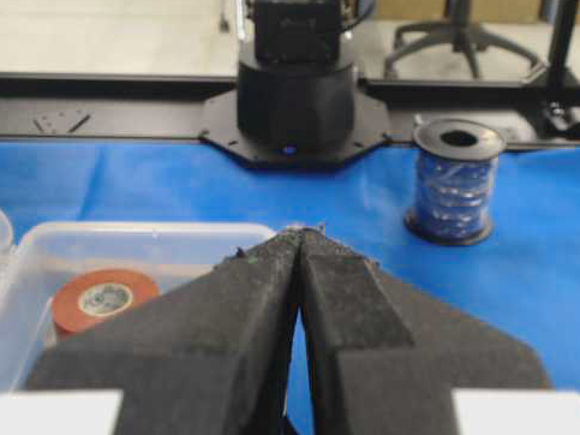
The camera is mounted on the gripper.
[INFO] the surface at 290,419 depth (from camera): 48.8cm.
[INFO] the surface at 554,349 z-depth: 56.3cm.
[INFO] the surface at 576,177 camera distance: 79.0cm.
